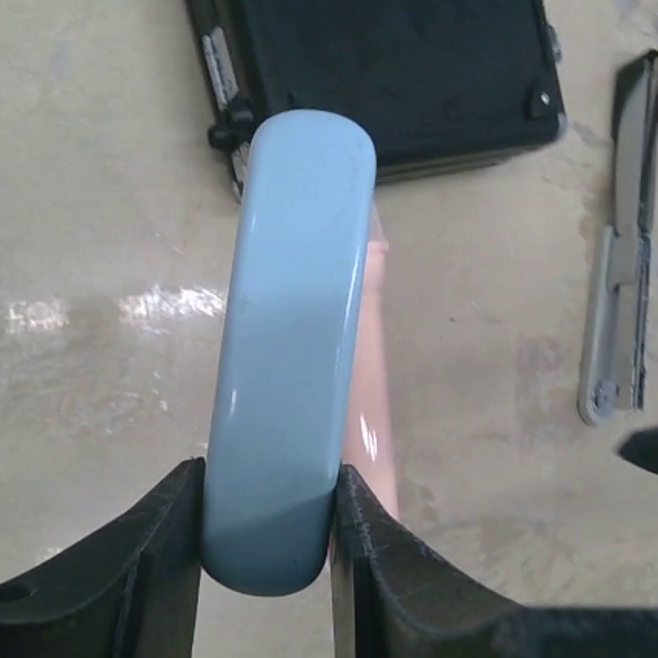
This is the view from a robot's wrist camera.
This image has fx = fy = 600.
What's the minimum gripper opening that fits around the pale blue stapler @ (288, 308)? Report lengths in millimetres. Something like 27 millimetres.
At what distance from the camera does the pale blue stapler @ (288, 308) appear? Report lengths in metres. It's roughly 0.122 metres from the lens.
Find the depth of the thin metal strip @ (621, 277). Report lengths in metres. Its depth is about 0.444 metres.
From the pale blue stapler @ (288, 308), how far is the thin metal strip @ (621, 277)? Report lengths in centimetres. Estimated: 40.7 centimetres.
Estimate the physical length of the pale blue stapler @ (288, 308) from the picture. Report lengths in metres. About 0.103 metres.
